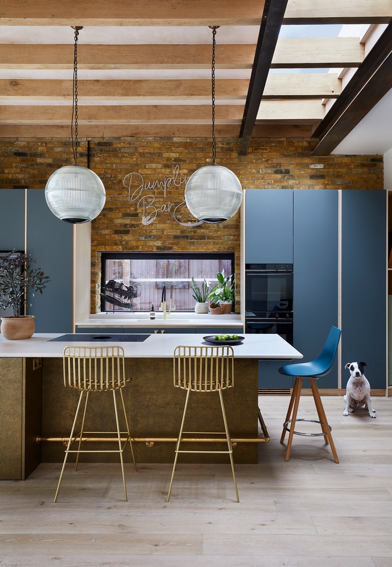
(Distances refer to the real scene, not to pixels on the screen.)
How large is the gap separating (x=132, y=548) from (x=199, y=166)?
432cm

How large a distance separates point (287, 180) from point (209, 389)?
3.47m

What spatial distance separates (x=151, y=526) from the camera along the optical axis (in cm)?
232

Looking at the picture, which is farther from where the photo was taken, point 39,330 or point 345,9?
point 39,330

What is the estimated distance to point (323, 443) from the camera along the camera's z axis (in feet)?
11.6

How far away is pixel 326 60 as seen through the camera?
11.1ft

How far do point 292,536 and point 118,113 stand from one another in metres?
4.36

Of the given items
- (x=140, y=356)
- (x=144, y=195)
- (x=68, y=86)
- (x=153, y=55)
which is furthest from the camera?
(x=144, y=195)

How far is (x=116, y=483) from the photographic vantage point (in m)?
2.84

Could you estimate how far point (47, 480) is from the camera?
9.45 ft

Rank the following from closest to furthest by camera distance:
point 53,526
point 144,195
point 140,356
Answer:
1. point 53,526
2. point 140,356
3. point 144,195

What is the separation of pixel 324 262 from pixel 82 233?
2878 mm

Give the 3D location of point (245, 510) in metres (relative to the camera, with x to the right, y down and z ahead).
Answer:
(0.29, 1.32, 2.49)

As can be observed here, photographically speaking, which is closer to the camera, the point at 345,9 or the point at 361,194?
the point at 345,9

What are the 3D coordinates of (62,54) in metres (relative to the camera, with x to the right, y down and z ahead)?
(-1.12, -1.92, 3.59)

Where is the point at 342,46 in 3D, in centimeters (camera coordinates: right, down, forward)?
(115, -185, 336)

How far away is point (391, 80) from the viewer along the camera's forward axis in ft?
11.2

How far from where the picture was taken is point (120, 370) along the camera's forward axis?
3.12m

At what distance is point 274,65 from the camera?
10.9 feet

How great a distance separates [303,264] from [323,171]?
1323mm

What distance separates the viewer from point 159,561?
2.03 meters

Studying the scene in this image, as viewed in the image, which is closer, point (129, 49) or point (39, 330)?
point (129, 49)

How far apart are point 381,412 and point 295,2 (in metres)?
3.71
